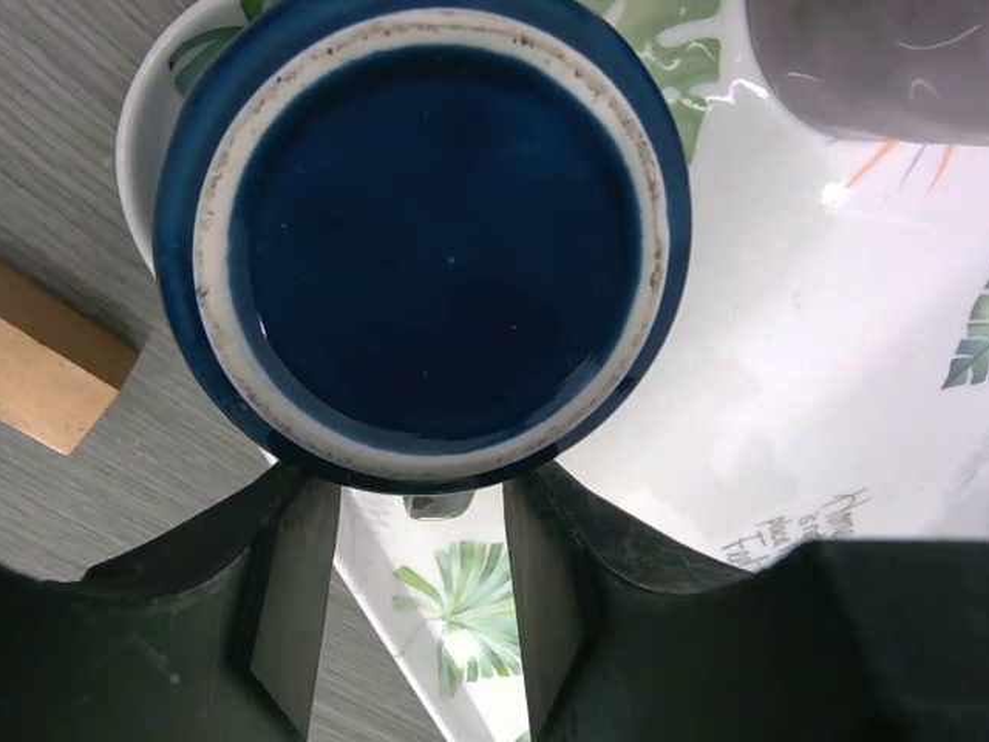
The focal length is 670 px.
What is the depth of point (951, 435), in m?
0.241
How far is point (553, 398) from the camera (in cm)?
10.6
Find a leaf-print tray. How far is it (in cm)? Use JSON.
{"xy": [855, 405], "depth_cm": 22.7}
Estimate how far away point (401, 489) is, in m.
0.113
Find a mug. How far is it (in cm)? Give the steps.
Pixel: (422, 209)
Edges: (152, 247), (688, 247)
Apparent size = 688 − 152 = 536 px
Physical size ≈ 7.8 cm
Depth = focal length × physical size / apparent size = 670 × 7.8 / 536 = 9.8 cm
